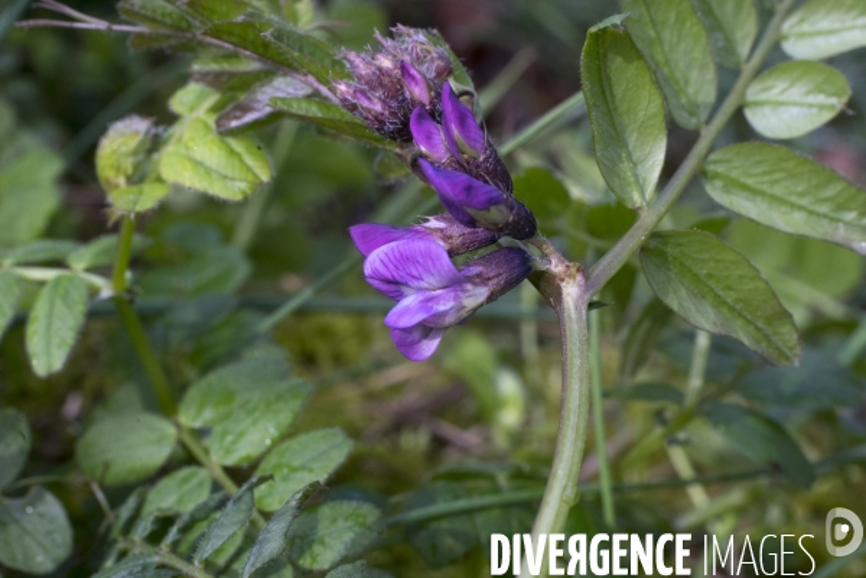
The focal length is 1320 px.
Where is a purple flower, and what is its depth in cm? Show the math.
Pixel: (438, 289)
Edges: (391, 298), (531, 266)
Span in the image = sqrt((531 - 391)**2 + (298 - 266)**2) = 144 px
Real span ~ 1.4 cm
Distance = focal length * real span / span in the image = 1320 * 1.4 / 144 = 12.8 cm
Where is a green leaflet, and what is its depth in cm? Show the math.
Pixel: (624, 114)
Edges: (606, 28), (641, 205)
Span in the image = sqrt((641 - 606)**2 + (205 - 28)**2) = 180 px
Real span ~ 1.9 cm
Distance = focal length * real span / span in the image = 1320 * 1.9 / 180 = 13.9 cm
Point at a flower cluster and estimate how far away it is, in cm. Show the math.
Pixel: (458, 185)
Edges: (400, 26), (458, 321)
Span in the image = sqrt((458 - 400)**2 + (321 - 26)**2) = 301 px
Real span ~ 2.9 cm
Distance = focal length * real span / span in the image = 1320 * 2.9 / 301 = 12.7 cm
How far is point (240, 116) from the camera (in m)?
0.148
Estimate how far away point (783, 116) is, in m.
0.157
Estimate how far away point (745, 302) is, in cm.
13.7
